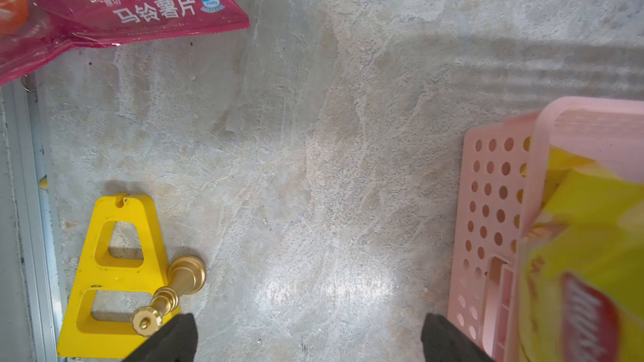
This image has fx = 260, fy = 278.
Teleop check — nudging the hand 4 cm forward, would it still be short of the basket at <486, 195>? Answer: yes
Which way is the basket at <486, 195>, left or right of the gripper jaws? Answer: right
